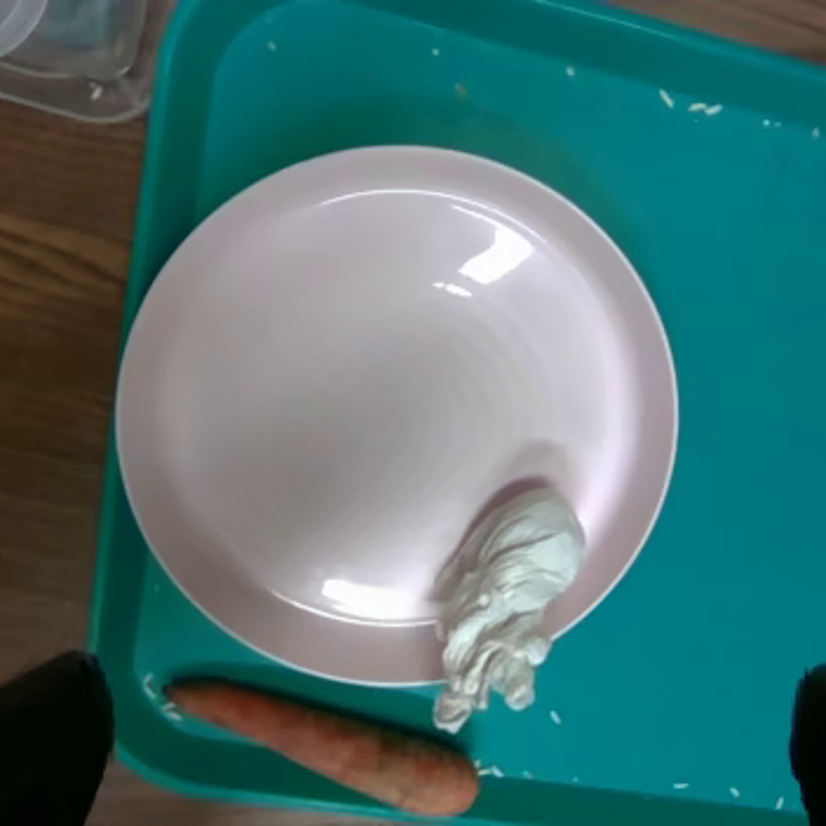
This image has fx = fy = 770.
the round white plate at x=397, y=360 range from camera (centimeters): 26.4
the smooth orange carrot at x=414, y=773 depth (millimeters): 288
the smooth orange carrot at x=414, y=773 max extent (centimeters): 12.5
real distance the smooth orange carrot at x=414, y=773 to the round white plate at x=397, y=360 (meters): 0.156
